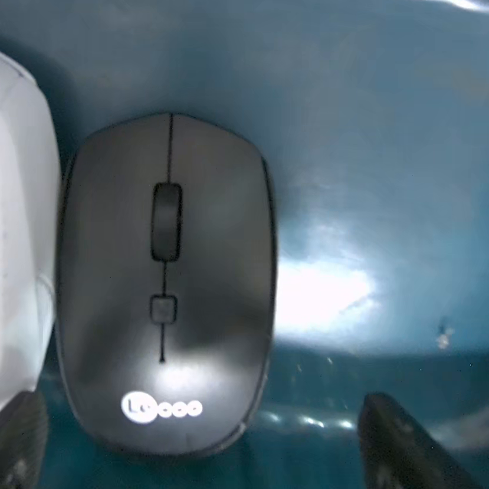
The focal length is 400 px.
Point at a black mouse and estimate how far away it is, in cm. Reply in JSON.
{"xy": [168, 227], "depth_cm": 9.1}
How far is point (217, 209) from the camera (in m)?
0.093
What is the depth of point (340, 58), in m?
0.101
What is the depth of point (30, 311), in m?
0.090
